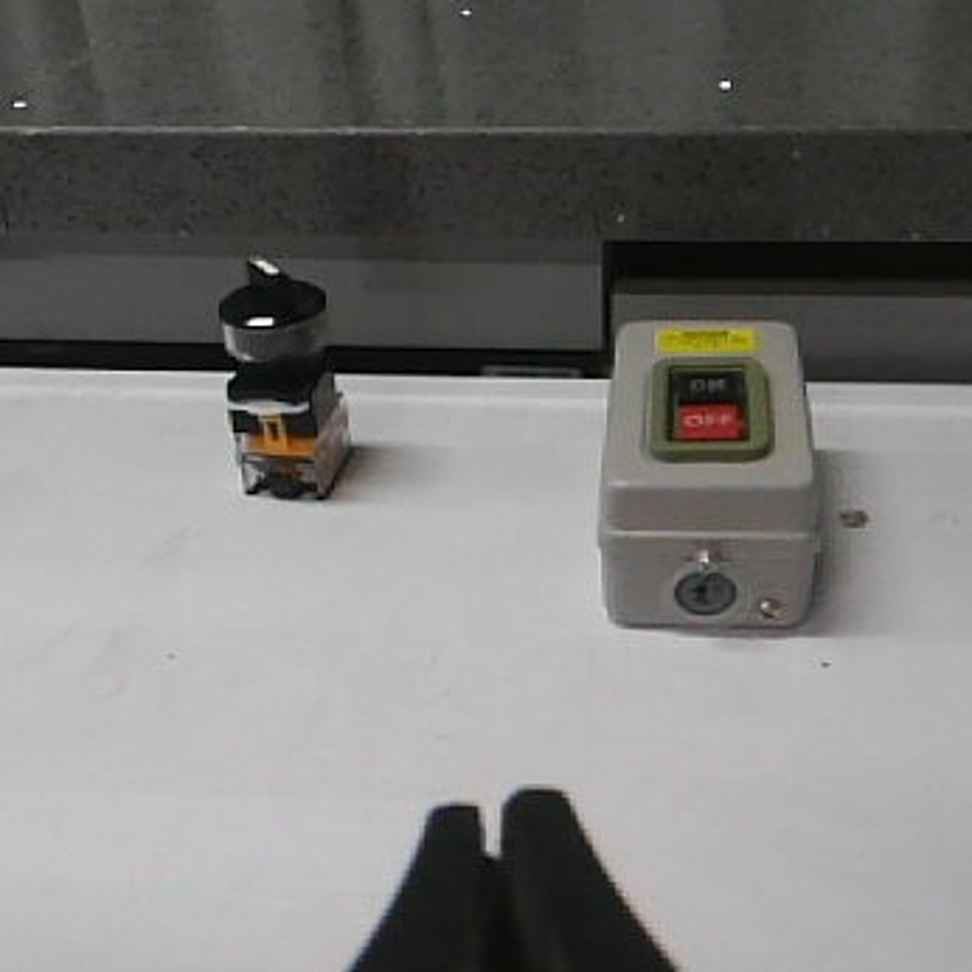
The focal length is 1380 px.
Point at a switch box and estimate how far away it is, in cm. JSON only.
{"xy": [709, 481], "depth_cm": 36.2}
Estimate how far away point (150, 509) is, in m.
0.460
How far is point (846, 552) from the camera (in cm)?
41.7
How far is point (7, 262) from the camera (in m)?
0.536
